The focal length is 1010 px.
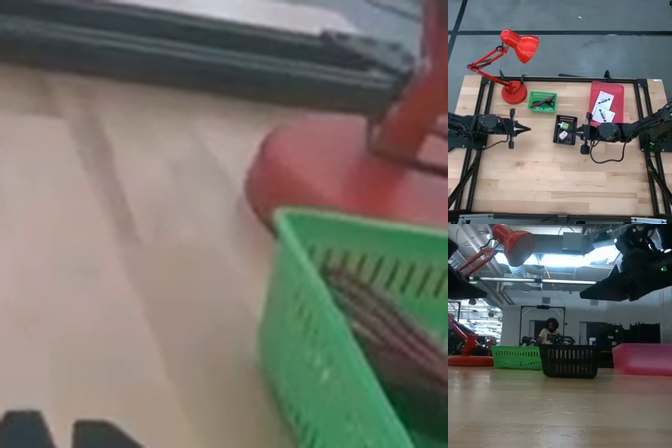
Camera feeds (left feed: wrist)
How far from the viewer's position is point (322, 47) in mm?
692

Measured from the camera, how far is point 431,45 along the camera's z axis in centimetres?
52.0

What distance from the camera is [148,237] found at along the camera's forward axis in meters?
0.452

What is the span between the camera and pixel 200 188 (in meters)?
0.508

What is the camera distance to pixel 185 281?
0.433 metres

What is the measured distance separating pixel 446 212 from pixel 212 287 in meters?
0.122

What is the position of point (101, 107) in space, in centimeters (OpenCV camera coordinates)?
(-6.8, -6.3, 55.4)

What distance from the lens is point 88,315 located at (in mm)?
387

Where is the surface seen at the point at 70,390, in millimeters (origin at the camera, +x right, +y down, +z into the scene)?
(-53, 57, 345)

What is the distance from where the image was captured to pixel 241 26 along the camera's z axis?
2.242ft

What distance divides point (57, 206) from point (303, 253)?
0.133 meters

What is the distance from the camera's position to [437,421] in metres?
0.370

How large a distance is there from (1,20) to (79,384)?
0.937 ft

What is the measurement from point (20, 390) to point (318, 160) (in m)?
0.221

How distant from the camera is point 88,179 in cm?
48.1

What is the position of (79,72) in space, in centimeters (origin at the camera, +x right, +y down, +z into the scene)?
(-8.4, -8.6, 58.2)
